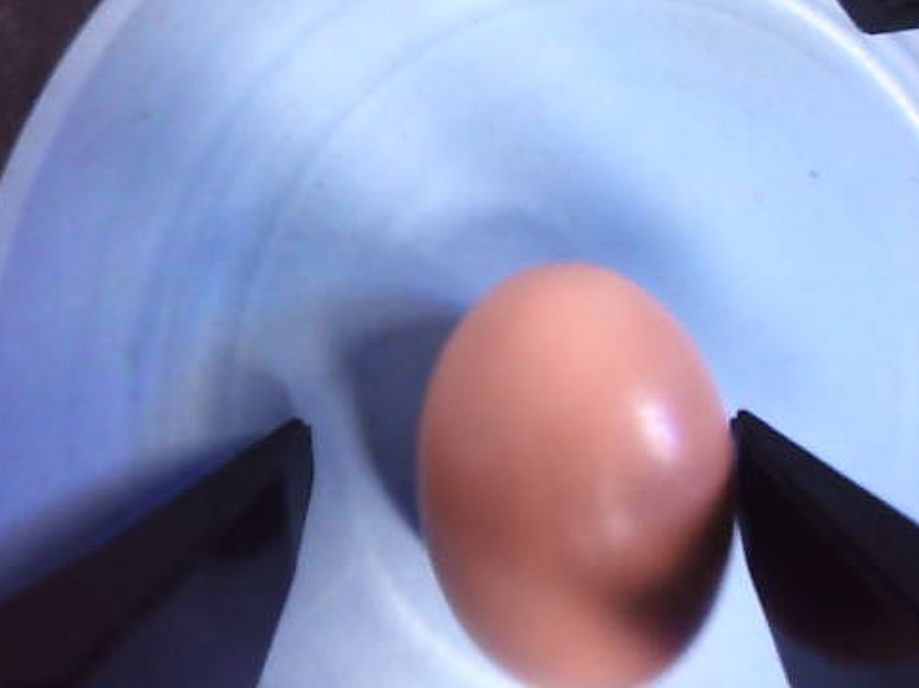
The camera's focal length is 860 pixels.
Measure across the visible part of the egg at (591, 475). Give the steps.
Physical span ≈ 4.1 cm
Edges: (418, 475), (731, 475)
Apparent span = 731 - 418 = 313 px
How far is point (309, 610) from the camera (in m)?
0.133
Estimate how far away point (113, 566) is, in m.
0.083
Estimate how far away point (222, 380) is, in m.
0.127
